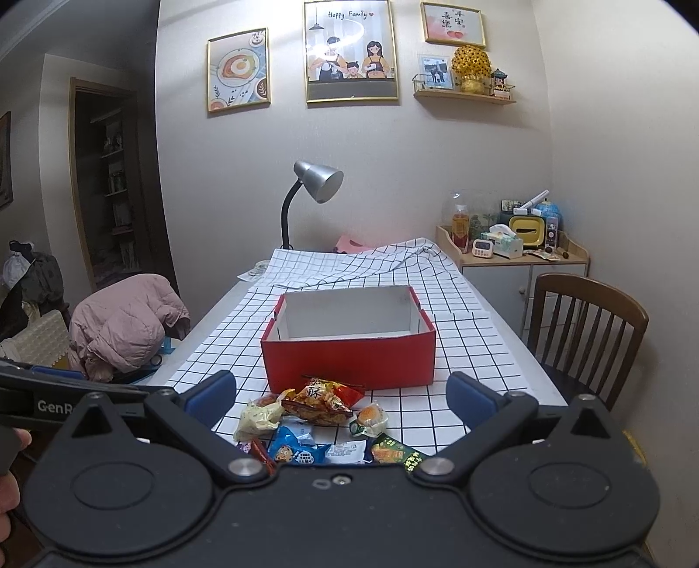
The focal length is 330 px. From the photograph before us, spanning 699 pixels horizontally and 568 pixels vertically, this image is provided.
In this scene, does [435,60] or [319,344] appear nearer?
[319,344]

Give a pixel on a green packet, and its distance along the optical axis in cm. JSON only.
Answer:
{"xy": [393, 452], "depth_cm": 39.4}

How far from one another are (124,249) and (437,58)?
11.228 ft

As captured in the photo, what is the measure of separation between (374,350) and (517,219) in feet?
3.43

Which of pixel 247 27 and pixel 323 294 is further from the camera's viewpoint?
pixel 247 27

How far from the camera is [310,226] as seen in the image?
1.41 meters

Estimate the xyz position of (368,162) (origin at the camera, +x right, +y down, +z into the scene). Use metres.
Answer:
(0.102, -0.571, 1.295)

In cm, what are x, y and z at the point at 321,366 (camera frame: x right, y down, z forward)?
(-3.6, 11.2, 51.8)

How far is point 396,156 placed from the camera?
1280 millimetres

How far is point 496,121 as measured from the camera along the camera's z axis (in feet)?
3.90

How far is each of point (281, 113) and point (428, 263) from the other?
34.71 inches

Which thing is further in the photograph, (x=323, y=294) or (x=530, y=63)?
(x=530, y=63)

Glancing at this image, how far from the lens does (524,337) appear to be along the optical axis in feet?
3.90

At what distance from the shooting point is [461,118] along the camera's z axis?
1200mm

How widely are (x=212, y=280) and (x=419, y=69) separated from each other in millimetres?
1375

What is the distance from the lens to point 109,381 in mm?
1017

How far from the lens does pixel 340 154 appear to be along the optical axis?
50.66 inches

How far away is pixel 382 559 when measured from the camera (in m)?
0.04
